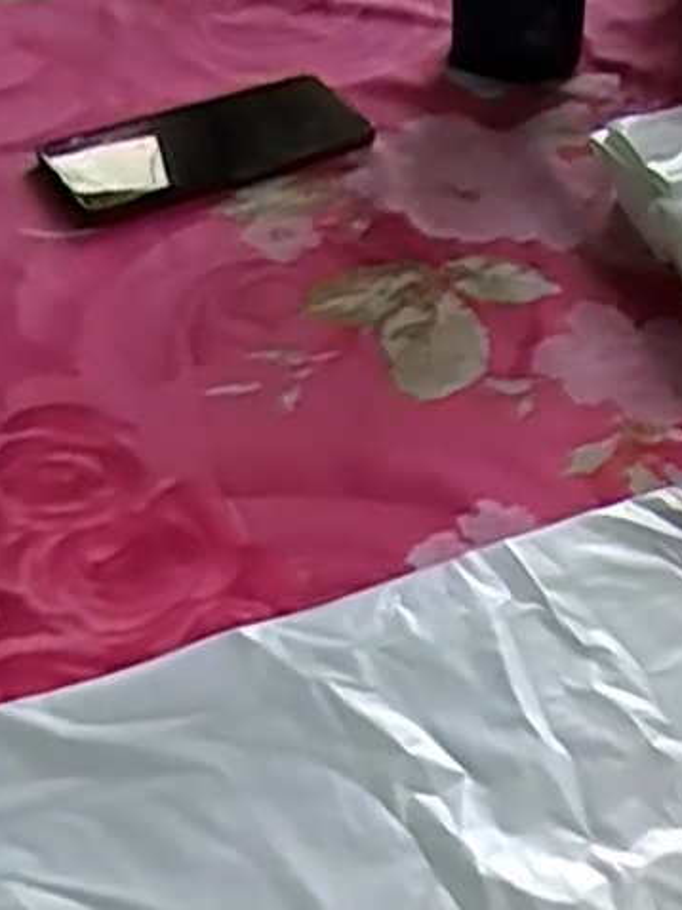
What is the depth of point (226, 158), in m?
0.65
